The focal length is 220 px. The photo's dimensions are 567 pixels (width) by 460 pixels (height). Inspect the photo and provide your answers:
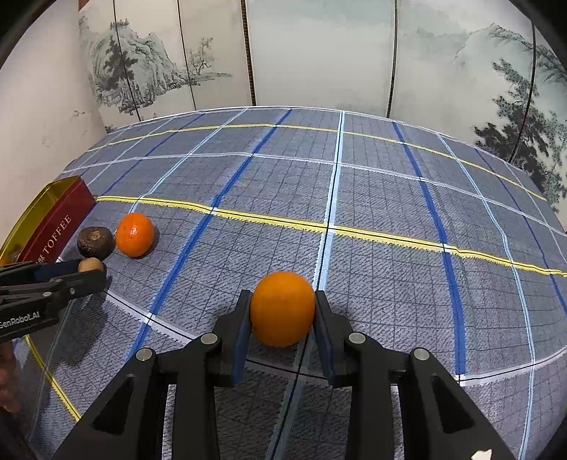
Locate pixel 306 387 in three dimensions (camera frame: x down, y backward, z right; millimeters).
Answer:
(83, -93, 12)

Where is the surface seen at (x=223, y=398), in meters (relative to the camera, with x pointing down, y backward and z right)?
(0.090, -0.089, -0.032)

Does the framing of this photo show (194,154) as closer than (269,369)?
No

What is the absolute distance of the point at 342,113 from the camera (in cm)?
38.2

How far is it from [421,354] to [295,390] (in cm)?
6.8

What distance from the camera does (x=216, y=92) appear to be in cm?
82.6

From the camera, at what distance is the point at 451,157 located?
0.891 ft

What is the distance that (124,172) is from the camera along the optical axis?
0.922 ft

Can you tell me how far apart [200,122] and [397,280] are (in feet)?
1.462

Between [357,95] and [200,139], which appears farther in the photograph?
[357,95]

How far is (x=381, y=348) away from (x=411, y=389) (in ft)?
0.066

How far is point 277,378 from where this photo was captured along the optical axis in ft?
0.321

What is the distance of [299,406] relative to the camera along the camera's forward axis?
3.39 inches

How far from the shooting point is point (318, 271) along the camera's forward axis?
14.5cm

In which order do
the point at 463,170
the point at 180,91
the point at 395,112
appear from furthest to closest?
the point at 180,91, the point at 395,112, the point at 463,170

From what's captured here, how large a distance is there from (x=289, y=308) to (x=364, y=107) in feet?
2.527

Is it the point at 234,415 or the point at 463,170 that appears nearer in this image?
the point at 234,415

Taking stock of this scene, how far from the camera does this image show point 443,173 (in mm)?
233

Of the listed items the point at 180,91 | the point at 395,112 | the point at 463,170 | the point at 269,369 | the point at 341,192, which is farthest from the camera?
the point at 180,91

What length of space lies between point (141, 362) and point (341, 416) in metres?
0.097

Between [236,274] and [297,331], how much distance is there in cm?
6.6

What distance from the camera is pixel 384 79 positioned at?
1.779 feet

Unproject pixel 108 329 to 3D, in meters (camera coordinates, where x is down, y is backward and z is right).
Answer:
(0.072, -0.112, -0.130)
